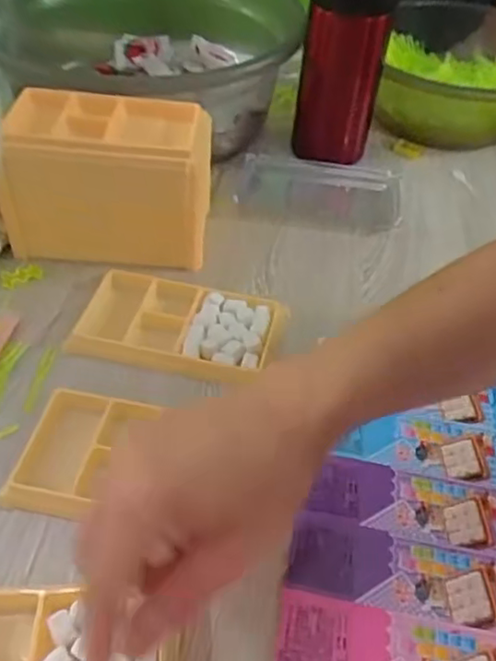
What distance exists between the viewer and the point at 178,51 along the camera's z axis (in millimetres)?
689

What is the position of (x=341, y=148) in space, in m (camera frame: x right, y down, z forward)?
(0.094, -0.182, 0.611)

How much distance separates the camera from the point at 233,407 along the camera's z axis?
27.2cm

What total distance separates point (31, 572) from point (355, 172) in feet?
1.402

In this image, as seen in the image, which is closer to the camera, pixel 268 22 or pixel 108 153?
pixel 108 153

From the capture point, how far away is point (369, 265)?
48.3cm

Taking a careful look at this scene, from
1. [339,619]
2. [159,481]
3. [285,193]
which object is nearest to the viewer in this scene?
[159,481]

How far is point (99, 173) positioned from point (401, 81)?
11.70 inches

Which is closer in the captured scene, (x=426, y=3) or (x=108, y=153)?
(x=108, y=153)

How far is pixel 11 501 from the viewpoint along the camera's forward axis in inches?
12.80

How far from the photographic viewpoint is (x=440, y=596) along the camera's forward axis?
30.1 cm

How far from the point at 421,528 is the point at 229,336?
6.61 inches

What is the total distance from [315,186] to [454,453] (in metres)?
0.294

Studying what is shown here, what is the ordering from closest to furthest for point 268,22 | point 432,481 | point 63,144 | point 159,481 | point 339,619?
1. point 159,481
2. point 339,619
3. point 432,481
4. point 63,144
5. point 268,22

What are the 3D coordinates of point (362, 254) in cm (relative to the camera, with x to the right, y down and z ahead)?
(9.2, -6.1, 49.0)

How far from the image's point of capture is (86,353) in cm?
40.2

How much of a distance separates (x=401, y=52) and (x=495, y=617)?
1.785 feet

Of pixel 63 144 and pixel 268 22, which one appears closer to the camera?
pixel 63 144

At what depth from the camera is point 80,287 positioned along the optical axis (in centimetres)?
44.7

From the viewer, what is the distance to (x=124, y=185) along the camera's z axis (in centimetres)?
41.4

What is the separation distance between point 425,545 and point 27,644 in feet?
0.659

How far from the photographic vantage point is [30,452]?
0.340 m

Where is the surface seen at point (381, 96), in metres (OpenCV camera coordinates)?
(0.127, -0.223, 0.583)
